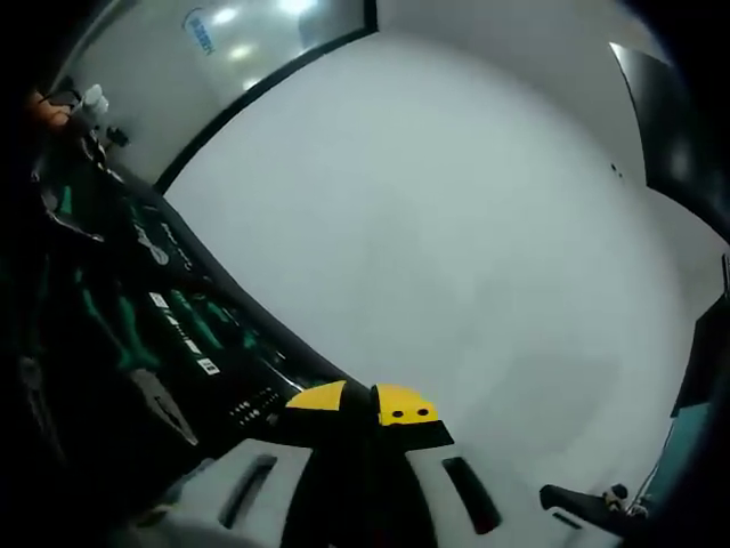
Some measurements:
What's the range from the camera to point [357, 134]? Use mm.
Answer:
The distance from the camera to point [357, 134] is 712 millimetres.
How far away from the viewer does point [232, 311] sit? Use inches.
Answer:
Relative to the camera, point [232, 311] sits at a depth of 12 inches.
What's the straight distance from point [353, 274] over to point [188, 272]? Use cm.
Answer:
distance from point [353, 274] to point [188, 272] is roughly 40 centimetres
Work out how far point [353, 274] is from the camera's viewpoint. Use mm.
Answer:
Measured from the camera, point [353, 274] is 614 millimetres away.
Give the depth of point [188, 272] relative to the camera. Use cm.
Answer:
The distance from the camera to point [188, 272] is 28 centimetres.
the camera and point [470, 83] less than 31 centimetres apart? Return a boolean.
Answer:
false
